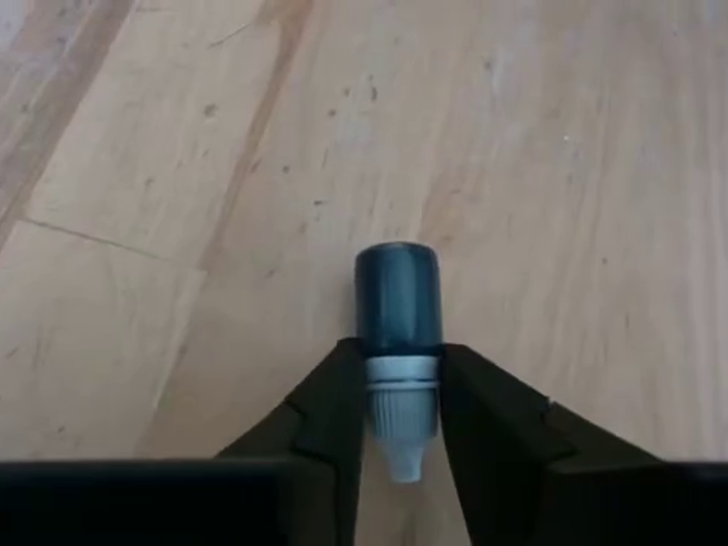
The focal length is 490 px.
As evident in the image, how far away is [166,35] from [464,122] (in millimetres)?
88

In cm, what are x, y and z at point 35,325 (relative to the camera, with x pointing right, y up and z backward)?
(-7.5, -1.2, -10.8)

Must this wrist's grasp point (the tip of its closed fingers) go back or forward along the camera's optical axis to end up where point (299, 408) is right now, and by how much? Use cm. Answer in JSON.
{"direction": "back", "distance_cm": 3.7}

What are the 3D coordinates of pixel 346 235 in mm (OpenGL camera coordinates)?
(-5, 9, -125)

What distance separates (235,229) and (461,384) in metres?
0.068

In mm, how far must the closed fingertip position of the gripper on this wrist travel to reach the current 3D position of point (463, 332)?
21

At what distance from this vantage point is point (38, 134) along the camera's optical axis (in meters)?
0.123

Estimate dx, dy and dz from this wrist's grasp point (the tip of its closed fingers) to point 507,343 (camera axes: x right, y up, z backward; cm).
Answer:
(2.7, 0.2, -1.2)

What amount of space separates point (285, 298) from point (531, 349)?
0.062 metres

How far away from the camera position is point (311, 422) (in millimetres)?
68

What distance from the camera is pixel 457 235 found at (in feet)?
0.423

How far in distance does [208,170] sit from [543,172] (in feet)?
0.300

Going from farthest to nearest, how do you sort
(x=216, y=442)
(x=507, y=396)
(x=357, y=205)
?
(x=357, y=205) > (x=216, y=442) > (x=507, y=396)

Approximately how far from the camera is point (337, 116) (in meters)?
0.136

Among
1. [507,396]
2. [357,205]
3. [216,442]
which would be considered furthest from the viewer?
[357,205]

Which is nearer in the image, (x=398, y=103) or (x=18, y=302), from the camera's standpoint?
(x=18, y=302)

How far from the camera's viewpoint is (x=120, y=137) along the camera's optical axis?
12.5 centimetres

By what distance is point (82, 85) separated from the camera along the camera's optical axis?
0.129 m

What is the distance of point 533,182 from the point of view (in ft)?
0.450

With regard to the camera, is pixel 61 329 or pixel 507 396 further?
pixel 61 329

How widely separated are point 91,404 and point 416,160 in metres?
0.099

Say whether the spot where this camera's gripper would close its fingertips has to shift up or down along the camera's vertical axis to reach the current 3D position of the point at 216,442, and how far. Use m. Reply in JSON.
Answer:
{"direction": "down", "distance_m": 0.018}

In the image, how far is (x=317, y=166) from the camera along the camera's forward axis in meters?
0.130

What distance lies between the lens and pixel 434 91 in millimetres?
143

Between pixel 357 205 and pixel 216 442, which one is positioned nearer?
pixel 216 442

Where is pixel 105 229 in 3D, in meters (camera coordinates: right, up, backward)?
(-0.063, 0.010, -0.117)

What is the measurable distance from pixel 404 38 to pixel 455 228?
2.46 inches
